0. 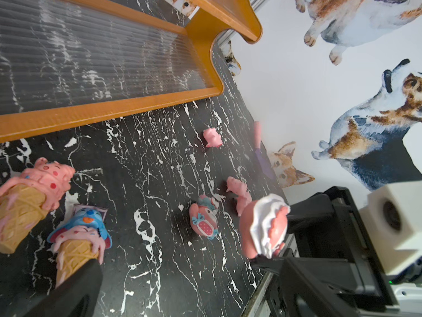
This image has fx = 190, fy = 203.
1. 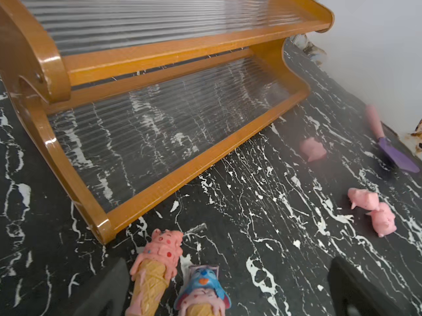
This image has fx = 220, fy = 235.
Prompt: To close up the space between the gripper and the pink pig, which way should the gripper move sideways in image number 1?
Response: right

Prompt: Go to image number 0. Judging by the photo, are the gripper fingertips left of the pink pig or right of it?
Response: right

